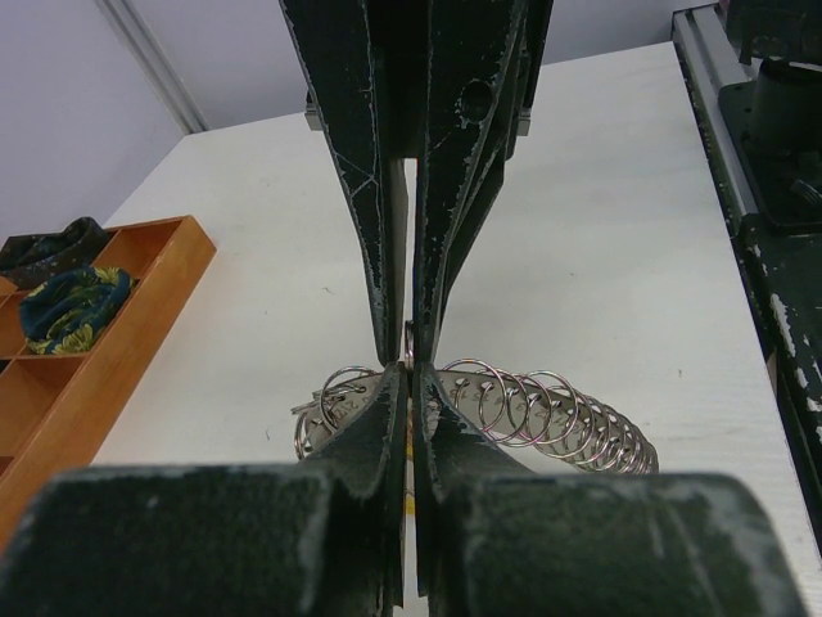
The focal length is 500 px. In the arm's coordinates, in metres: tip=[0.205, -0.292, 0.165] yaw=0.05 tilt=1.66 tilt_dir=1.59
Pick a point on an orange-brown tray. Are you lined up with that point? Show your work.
Orange-brown tray: pixel (61, 401)
Spot straight below the gripper: (510, 548)
Error right in the image ≈ -0.296 m
Error up in the image ≈ 0.114 m
Image right, in the arm's axes = (cos(yaw), sin(yaw)) = (cos(0.05), sin(0.05)) = (0.999, 0.050)
Image up, in the arm's axes = (-sin(yaw), cos(yaw)) = (-0.050, 0.999)
Move = error right · image right + error up · image up = -0.296 · (0.999, 0.050) + 0.114 · (-0.050, 0.999) = (-0.301, 0.099) m
Goal = tip + move = (0.205, -0.292) + (-0.301, 0.099) = (-0.096, -0.193) m
Length of the move = √((-0.301)² + 0.099²) = 0.317 m
Lined up (within 0.02 m)? 0.317 ≥ 0.02, so no
